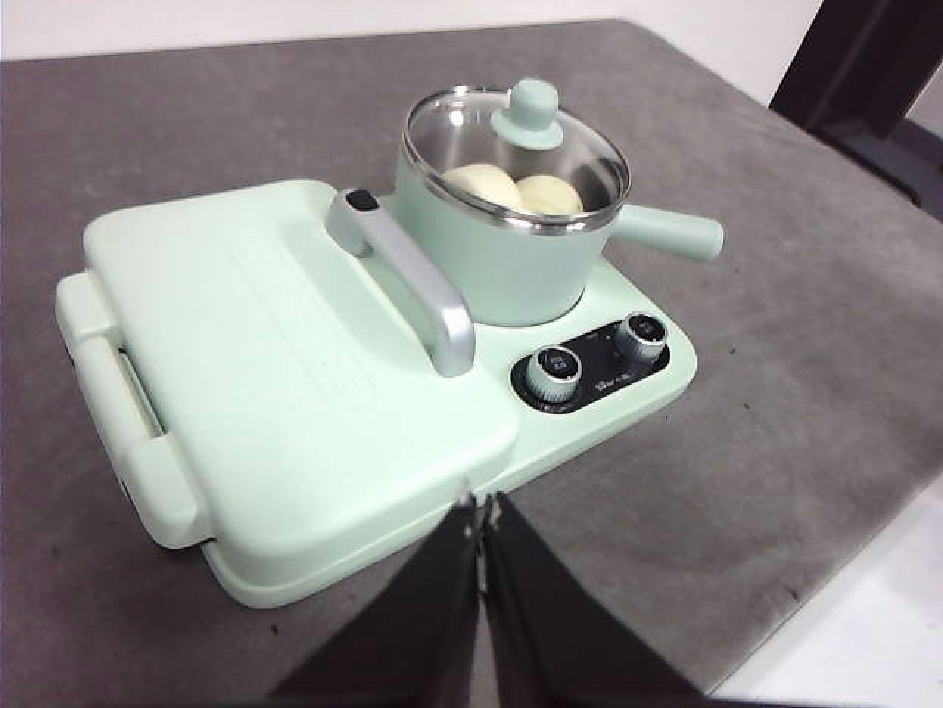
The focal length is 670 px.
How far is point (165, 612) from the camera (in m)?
0.344
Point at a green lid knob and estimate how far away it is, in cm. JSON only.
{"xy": [525, 124], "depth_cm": 41.9}
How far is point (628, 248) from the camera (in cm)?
66.1
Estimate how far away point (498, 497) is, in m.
0.124
